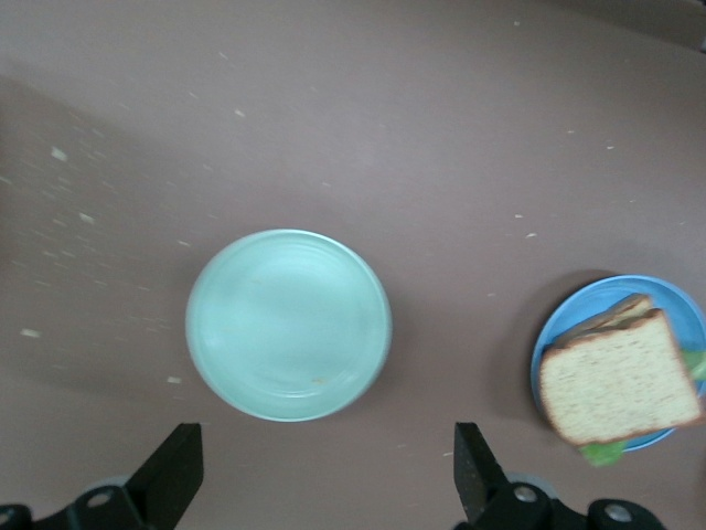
How far laterally do the gripper fingers have to travel to be aligned with the slice located at (619, 383)? Answer in a sentence.
Answer:
The lateral shift required before the jaws line up with the slice located at (619, 383) is 0.275 meters to the right.
how far from the blue plate located at (290, 320) are the gripper tips right now
Reply in plain English.
Answer:
Straight-line range from the fingertips to the blue plate located at (290, 320): 0.289 meters.
How far ahead of your fingertips is the slice located at (619, 383), counting only the way the gripper faces? Answer in a sentence.
Answer:
The along-axis distance from the fingertips to the slice located at (619, 383) works out to 0.258 meters.
